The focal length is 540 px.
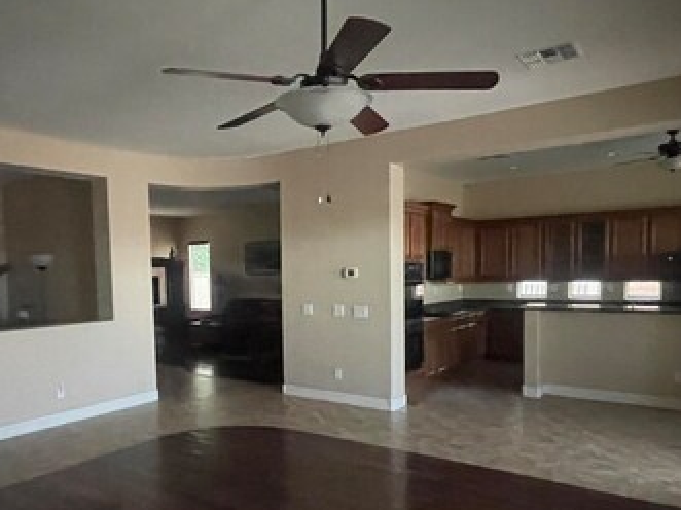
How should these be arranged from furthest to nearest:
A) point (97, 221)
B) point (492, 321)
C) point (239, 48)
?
point (492, 321)
point (97, 221)
point (239, 48)

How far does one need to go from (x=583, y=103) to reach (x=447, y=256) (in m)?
3.61

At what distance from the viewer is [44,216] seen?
647 centimetres

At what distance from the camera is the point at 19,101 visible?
13.1 ft

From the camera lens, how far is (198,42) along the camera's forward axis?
3210 millimetres

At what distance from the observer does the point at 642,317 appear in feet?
20.3

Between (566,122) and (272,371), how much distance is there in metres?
4.81

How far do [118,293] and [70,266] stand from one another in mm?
956

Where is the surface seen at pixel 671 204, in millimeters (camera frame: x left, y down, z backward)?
(-4346, -607, -8126)

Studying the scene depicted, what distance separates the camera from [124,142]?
545cm

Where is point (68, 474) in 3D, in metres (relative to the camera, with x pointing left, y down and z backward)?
(2.04, 1.64, -3.64)

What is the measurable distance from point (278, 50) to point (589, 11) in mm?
1696

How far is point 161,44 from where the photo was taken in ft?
10.5

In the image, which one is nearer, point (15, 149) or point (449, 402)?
point (15, 149)

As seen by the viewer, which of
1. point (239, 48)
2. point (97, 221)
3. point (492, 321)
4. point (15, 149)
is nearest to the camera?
point (239, 48)

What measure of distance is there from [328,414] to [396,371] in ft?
2.83

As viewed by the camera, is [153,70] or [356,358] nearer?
[153,70]

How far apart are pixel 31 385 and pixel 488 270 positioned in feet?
23.3

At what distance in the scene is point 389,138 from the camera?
5751mm

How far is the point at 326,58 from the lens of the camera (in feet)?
8.36

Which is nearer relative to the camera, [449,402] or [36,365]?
[36,365]

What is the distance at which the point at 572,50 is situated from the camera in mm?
3805

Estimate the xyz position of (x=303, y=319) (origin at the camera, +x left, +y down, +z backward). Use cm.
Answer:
(48, 78, -630)
